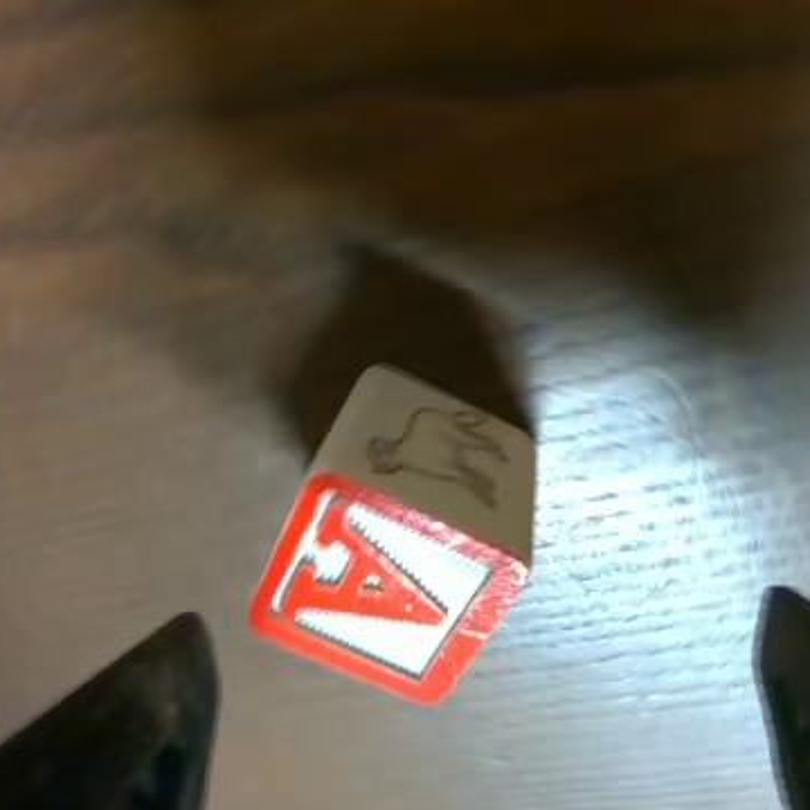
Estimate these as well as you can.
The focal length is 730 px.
Prompt: How much should the claw move across and up or down to aim at the block located at <397, 574>?
Response: Move the gripper 0.8 centimeters left and 1.4 centimeters up.

